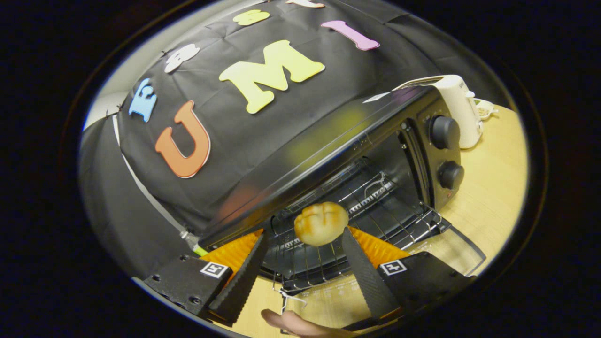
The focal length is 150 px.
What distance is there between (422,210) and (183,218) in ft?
2.923

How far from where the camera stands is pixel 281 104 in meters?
0.459

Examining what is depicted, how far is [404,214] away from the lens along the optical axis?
185mm

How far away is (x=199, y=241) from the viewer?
0.130 metres

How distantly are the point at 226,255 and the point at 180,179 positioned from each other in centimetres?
63.8

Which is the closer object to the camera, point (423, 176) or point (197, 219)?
point (423, 176)

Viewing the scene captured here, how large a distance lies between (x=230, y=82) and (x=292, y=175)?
0.609 meters

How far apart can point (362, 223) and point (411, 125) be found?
190mm

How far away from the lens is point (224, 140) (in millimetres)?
483

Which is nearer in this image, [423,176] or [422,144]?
[422,144]

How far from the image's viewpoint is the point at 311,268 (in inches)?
8.02

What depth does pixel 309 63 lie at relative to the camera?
424 mm

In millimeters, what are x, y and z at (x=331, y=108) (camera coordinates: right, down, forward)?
(88, -249, 453)

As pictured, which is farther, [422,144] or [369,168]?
[369,168]

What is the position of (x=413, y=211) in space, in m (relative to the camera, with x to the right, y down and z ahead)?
(0.158, 0.061, 0.175)

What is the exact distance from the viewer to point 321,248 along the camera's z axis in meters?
0.231

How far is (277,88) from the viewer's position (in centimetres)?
44.9
